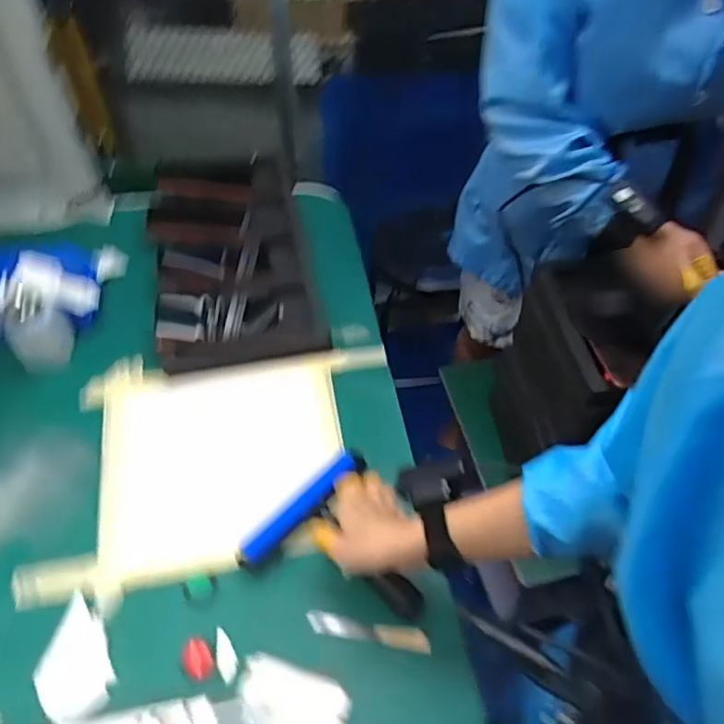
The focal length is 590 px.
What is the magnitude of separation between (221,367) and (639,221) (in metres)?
0.536

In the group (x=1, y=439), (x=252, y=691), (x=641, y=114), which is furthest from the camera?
(x=1, y=439)

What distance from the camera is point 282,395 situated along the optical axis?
2.617ft

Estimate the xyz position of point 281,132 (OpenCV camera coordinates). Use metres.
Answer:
(-0.184, -0.532, 1.368)

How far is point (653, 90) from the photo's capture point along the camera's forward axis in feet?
1.968

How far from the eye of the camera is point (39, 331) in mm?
748

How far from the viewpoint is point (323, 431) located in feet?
2.661

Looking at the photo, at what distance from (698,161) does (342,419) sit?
0.576 metres

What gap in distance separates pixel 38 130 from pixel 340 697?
83.7 centimetres

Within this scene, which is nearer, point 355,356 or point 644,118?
point 644,118

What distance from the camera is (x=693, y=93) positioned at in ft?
1.965

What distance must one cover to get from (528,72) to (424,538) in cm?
48.6

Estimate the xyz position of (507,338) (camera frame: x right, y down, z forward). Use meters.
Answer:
(0.255, -0.041, 1.015)

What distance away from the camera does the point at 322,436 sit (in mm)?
813

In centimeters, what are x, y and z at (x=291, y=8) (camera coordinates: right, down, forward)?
(-14.5, -73.6, 121.6)

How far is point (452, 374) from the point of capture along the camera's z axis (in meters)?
1.031

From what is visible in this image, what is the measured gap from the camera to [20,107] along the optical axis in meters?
0.840

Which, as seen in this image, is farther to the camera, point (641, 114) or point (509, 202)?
point (509, 202)

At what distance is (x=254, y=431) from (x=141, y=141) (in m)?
0.758

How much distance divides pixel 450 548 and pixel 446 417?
0.899m

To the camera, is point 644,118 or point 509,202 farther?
point 509,202

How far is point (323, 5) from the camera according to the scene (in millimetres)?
1232

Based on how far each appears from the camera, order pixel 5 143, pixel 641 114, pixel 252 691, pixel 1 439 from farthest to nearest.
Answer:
1. pixel 5 143
2. pixel 1 439
3. pixel 641 114
4. pixel 252 691
